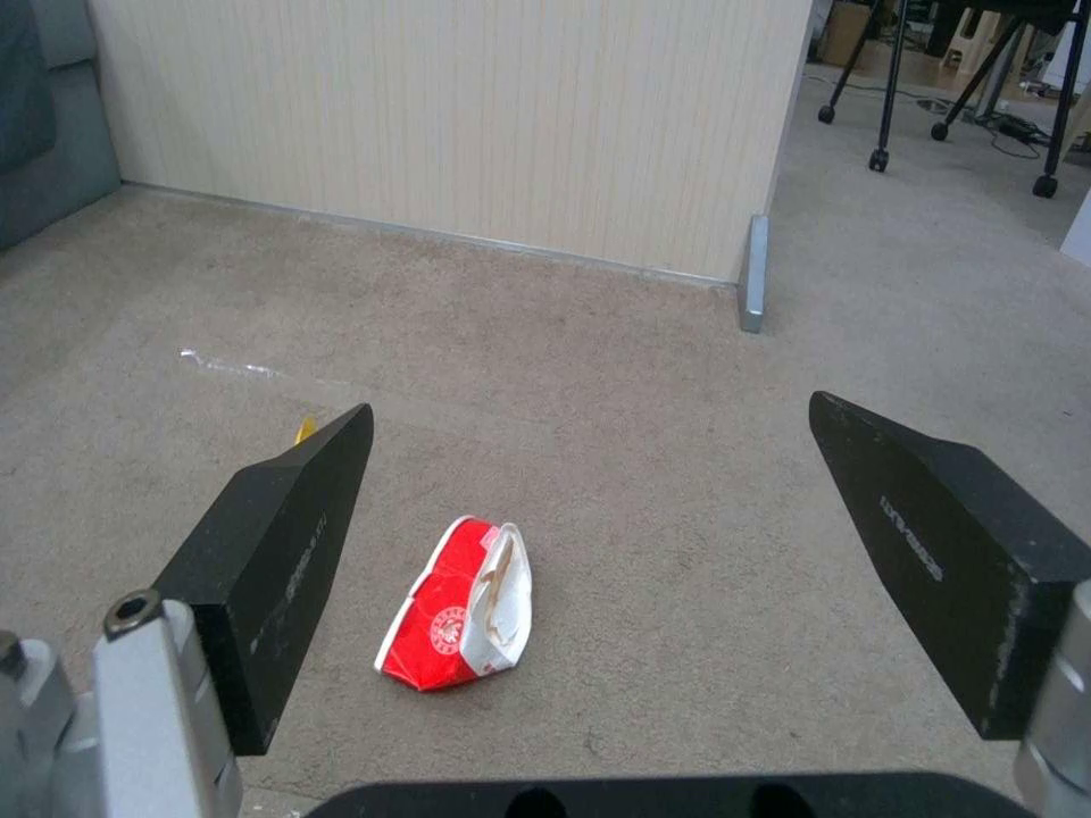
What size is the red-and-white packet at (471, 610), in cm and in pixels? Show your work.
True span ≈ 11.0 cm
Opposite edges: (415, 582), (526, 638)
Span in the image = √((526 − 415)² + (638 − 582)²) = 124 px
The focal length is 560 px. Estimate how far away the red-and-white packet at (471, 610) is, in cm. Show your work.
Depth = focal length × true span ÷ span in the image = 560 × 11.0 ÷ 124 = 49.7 cm
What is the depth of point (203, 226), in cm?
100.1
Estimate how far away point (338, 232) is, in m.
1.043
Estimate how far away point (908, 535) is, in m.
0.099
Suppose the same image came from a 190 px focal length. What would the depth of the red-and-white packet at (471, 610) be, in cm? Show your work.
Depth = focal length × true span ÷ span in the image = 190 × 11.0 ÷ 124 = 16.9 cm
